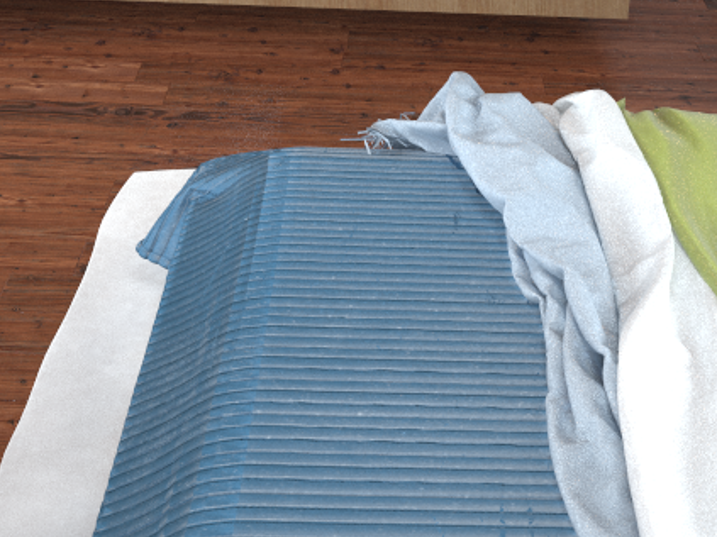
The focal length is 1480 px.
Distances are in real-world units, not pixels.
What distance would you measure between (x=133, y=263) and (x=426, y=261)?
78cm

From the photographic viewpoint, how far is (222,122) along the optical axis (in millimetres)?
3526

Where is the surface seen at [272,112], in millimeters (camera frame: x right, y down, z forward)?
(-209, -376, 3581)

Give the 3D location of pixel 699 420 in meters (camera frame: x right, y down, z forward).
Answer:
(0.45, 0.20, 1.97)

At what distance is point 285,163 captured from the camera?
8.81ft

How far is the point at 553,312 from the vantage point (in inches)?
86.0

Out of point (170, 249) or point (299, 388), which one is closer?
point (299, 388)

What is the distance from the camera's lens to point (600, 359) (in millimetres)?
2106

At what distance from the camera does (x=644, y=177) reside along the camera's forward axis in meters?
2.45

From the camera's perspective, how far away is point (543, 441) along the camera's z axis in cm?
199

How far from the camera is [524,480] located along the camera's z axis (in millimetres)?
1921

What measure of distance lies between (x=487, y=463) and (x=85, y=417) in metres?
0.83

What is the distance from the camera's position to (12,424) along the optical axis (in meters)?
2.51

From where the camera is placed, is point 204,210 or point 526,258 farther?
point 204,210

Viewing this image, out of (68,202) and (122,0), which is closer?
(68,202)

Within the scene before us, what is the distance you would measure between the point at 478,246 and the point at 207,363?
0.51 metres

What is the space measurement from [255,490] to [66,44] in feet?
7.50

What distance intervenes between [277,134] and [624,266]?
4.40 feet

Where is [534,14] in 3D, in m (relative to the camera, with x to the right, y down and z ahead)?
(0.47, -0.67, 3.87)

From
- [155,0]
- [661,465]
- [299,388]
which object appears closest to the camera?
[661,465]

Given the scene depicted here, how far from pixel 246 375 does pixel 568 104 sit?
964 millimetres

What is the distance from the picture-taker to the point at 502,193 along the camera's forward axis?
7.97 ft

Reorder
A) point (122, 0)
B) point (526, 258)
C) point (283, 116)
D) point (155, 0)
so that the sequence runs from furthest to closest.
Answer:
point (122, 0), point (155, 0), point (283, 116), point (526, 258)
